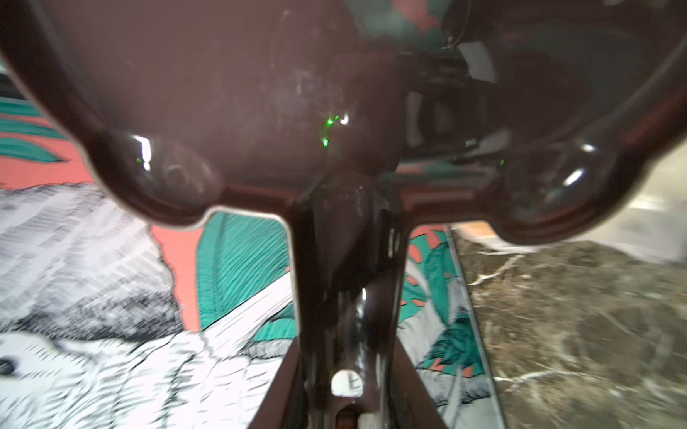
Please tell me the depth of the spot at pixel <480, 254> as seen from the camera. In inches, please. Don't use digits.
twenty-one inches
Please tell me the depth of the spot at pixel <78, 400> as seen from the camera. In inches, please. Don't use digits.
thirteen inches
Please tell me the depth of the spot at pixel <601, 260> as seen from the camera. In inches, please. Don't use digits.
fourteen inches
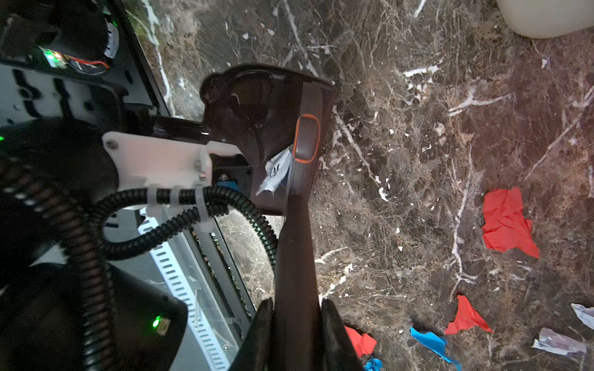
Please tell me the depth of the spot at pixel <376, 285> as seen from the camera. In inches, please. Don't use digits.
thirteen inches
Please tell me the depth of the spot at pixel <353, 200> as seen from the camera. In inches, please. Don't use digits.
twelve inches
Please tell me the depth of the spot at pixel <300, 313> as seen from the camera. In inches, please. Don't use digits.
three inches
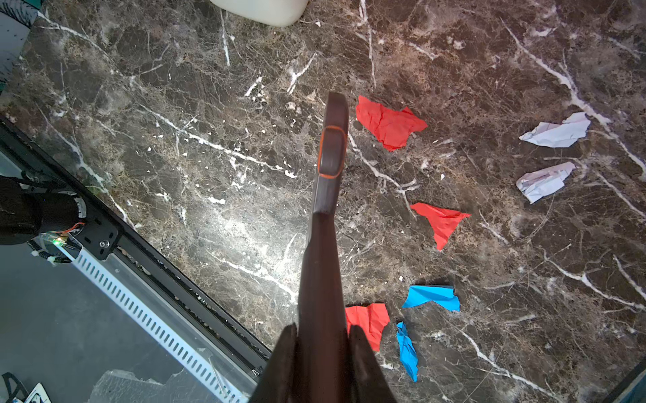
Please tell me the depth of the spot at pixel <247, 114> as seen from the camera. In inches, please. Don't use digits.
fifteen inches
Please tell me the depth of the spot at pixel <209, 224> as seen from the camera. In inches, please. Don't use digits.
fifteen inches
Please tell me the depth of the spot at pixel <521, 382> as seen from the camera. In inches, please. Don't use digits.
thirteen inches
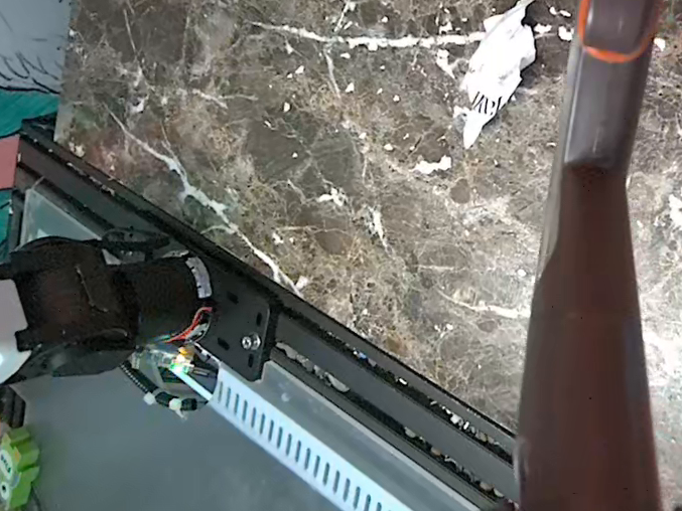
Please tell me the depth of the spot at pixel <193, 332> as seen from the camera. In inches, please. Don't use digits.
twenty-six inches
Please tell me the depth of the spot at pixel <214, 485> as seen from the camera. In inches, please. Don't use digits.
twenty-seven inches
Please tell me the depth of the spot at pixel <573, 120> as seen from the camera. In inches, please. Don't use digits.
five inches
